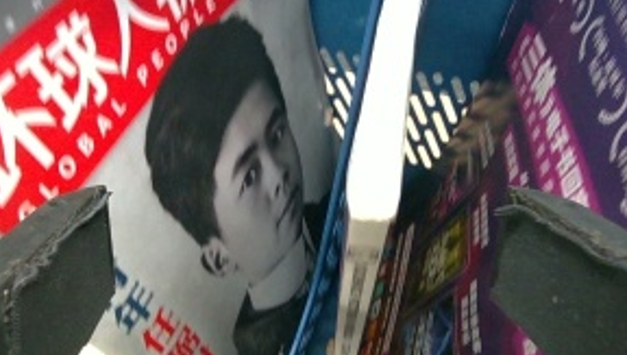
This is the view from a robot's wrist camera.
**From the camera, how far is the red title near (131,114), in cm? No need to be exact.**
The depth is 17 centimetres.

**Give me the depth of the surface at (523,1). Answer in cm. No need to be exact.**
23 centimetres, roughly.

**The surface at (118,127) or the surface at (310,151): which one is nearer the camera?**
It's the surface at (118,127).

